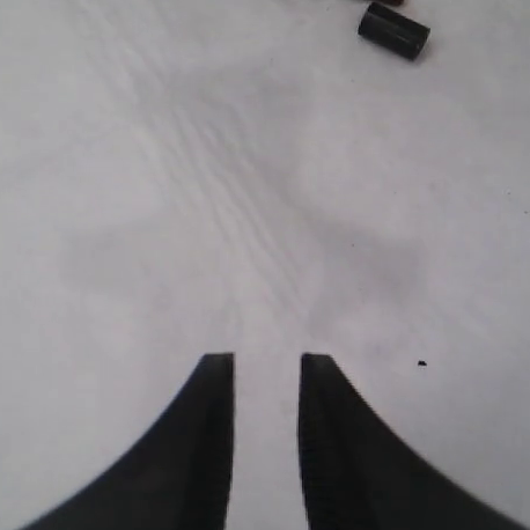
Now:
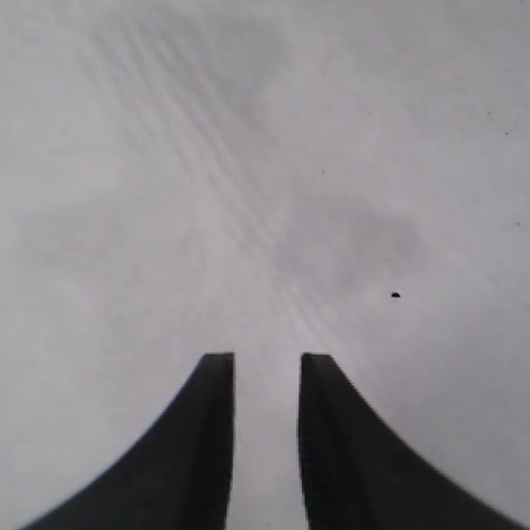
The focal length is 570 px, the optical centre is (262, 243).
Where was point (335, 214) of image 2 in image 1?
[358, 282]
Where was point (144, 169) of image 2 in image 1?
[179, 238]
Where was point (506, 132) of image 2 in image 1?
[522, 206]
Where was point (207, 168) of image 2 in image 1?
[238, 237]
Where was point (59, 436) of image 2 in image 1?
hidden
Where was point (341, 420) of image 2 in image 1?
on the gripper
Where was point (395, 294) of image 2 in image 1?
[416, 362]
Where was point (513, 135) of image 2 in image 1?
[529, 209]
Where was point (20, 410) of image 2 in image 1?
[58, 467]
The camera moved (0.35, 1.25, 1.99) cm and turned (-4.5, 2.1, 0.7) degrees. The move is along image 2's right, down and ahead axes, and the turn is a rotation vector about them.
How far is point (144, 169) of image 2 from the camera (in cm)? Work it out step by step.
Same point in image 1: (179, 238)
Lens distortion: small
With the camera's turn undone = (179, 238) rotated by (4.5, -2.1, -0.7) degrees = (157, 194)
Parallax in y = 194 - 169 = 25 px
Pixels from centre = 194 - 243 = -49 px
Depth = (focal length * move down - pixels from centre * move ahead) / parallax = (570 * 1.25 - (-49) * 1.99) / 25 = (712.5 - (-97.51)) / 25 = 810.01 / 25 = 32.4 cm
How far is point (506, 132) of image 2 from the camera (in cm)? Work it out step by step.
Same point in image 1: (522, 206)
Lens distortion: small
With the camera's turn undone = (522, 206) rotated by (4.5, -2.1, -0.7) degrees = (498, 159)
Parallax in y = 159 - 132 = 27 px
Pixels from centre = 159 - 243 = -84 px
Depth = (focal length * move down - pixels from centre * move ahead) / parallax = (570 * 1.25 - (-84) * 1.99) / 27 = (712.5 - (-167.16)) / 27 = 879.66 / 27 = 32.6 cm
